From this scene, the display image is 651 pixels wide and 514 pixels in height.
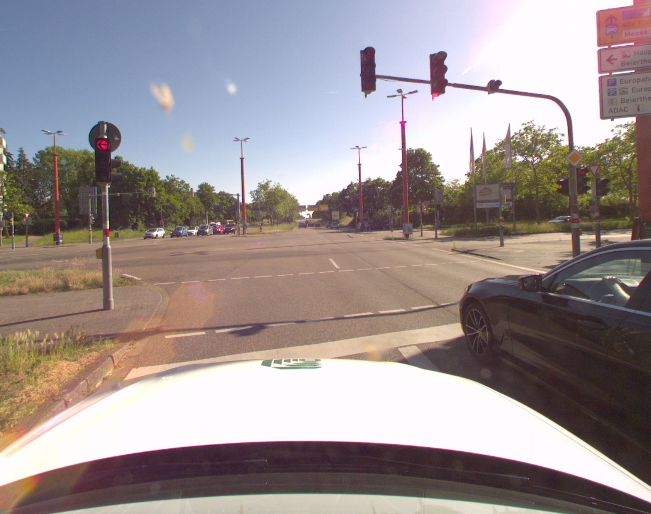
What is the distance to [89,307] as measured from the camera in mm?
6754

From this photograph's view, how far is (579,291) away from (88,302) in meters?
8.02

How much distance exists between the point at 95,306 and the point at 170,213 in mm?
72162

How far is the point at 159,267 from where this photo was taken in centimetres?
1279

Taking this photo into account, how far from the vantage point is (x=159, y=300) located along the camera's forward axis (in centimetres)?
737

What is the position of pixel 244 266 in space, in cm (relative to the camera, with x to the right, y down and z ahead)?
(-298, 32, 1300)

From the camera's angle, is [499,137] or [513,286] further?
[499,137]

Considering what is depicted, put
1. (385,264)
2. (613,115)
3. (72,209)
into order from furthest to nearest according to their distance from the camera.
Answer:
(72,209) → (385,264) → (613,115)

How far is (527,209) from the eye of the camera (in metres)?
74.3

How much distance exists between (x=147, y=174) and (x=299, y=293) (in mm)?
63258

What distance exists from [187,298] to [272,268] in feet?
16.8

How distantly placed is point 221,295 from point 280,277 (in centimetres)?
278

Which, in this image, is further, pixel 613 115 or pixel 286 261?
pixel 286 261

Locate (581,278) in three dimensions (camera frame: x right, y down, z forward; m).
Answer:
(2.03, 0.15, 3.21)

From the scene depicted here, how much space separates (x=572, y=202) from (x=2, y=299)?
260 ft

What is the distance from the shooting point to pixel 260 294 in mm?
8000

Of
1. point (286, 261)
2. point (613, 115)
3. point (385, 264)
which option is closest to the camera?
point (613, 115)

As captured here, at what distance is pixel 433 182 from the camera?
206 ft

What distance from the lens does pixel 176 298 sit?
296 inches

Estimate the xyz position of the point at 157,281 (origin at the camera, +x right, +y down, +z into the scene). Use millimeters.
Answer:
(-4841, 687, 10060)

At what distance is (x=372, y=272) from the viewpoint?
11.4 meters

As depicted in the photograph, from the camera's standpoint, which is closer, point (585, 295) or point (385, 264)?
point (585, 295)

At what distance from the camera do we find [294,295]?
8.05m
